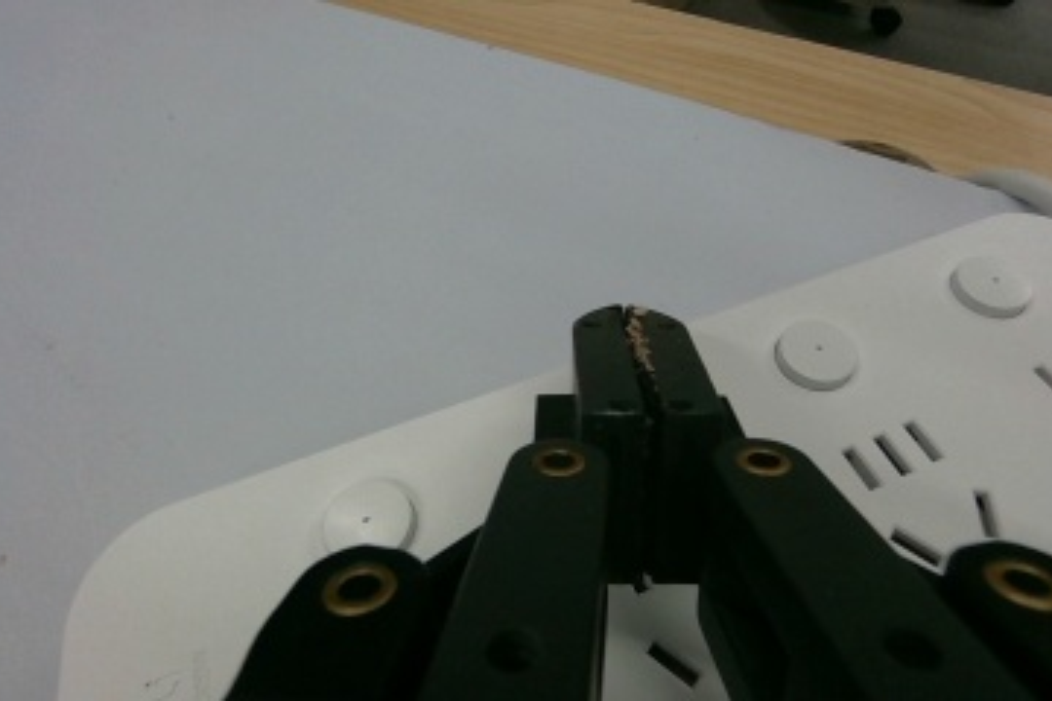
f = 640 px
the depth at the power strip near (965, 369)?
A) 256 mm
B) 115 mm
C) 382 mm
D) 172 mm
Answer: B
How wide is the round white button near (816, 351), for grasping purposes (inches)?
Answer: 0.5 in
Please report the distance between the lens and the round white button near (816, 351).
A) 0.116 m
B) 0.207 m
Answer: A
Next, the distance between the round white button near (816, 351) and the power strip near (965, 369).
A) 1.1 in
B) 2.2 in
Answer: A
